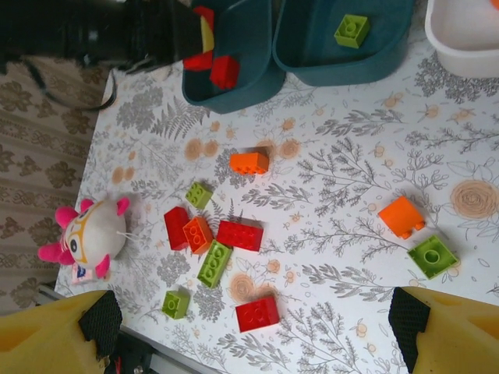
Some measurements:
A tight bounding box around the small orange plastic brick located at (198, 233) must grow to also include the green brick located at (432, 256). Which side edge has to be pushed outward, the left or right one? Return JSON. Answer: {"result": "right"}
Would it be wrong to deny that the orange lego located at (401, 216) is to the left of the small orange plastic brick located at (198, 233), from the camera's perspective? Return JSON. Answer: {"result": "no"}
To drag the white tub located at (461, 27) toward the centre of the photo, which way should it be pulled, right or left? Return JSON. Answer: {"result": "left"}
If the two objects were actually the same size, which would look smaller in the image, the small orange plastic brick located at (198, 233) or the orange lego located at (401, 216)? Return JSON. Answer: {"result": "the small orange plastic brick"}
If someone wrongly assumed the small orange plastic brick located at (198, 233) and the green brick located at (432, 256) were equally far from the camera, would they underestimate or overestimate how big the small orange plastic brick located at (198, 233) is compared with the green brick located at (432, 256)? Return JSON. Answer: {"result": "underestimate"}
